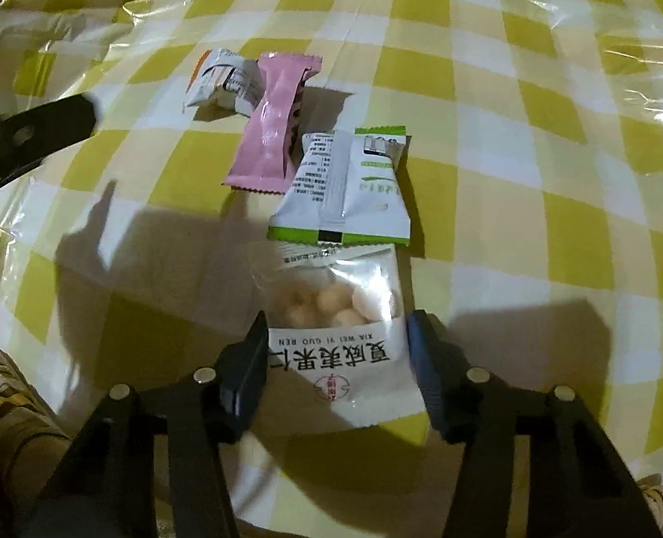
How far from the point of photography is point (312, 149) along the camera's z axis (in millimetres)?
132

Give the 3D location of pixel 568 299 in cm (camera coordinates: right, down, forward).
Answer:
(12.1, 1.8, 12.1)

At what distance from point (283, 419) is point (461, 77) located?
8.99 inches

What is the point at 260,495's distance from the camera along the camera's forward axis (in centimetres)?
10.3

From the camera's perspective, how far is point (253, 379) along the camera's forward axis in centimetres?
8.5

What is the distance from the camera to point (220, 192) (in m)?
0.149

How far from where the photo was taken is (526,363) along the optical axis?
0.114 meters

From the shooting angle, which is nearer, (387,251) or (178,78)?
(387,251)

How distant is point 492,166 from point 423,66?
0.304ft

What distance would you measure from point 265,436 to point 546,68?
12.78 inches

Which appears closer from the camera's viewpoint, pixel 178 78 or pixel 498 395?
pixel 498 395

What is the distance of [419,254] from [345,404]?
0.234 ft

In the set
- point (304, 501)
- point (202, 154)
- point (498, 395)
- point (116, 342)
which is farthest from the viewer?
point (202, 154)

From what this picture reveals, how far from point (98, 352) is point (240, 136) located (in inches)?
5.90

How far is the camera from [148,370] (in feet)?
0.407

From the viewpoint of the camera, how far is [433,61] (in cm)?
17.2

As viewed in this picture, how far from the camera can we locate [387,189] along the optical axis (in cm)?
12.2

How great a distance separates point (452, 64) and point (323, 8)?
0.436 ft

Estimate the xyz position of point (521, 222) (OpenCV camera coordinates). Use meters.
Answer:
(0.098, -0.023, 0.134)

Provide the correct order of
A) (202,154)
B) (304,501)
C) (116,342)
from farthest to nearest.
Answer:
(202,154), (116,342), (304,501)

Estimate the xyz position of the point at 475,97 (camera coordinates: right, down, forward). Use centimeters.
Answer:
(9.5, -11.2, 16.1)

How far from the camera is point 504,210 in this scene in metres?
0.137

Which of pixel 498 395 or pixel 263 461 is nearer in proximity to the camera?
pixel 498 395
